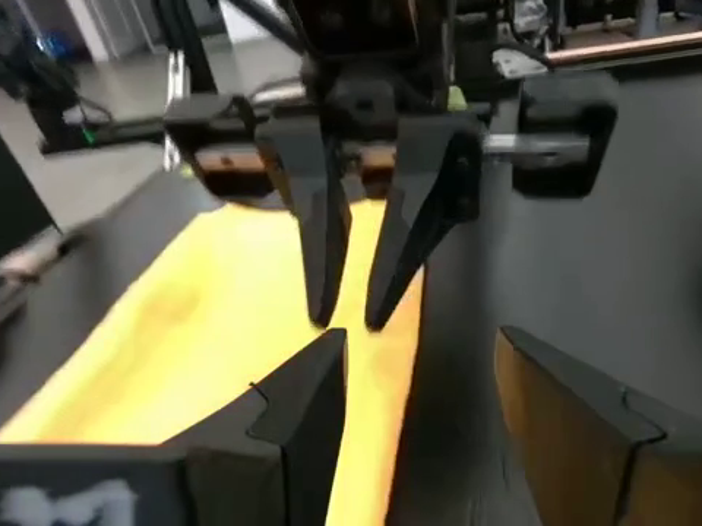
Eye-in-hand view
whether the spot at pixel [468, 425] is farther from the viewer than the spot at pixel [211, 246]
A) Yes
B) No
B
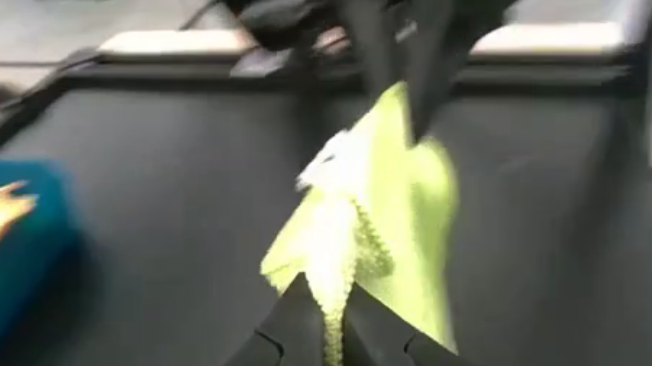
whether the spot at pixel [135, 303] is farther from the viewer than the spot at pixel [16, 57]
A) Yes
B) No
B
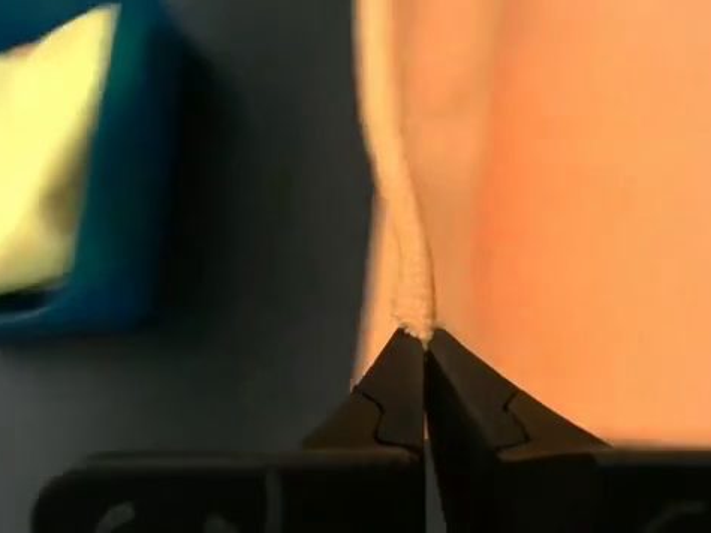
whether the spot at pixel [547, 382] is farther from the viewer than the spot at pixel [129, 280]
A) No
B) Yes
A
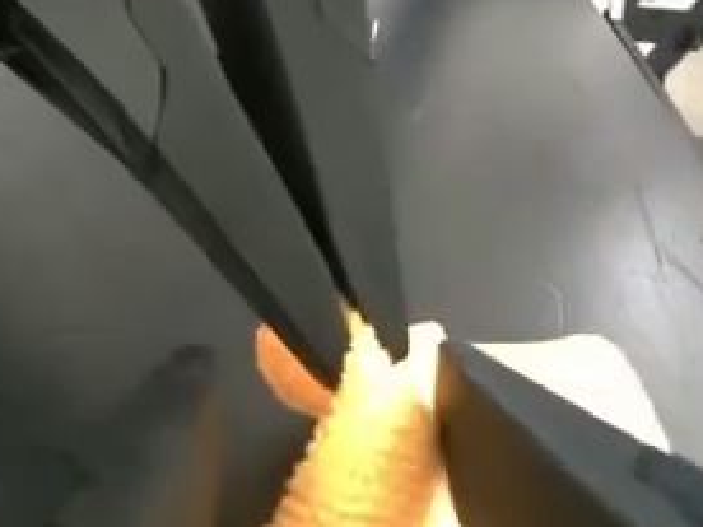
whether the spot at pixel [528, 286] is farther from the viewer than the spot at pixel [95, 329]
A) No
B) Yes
B
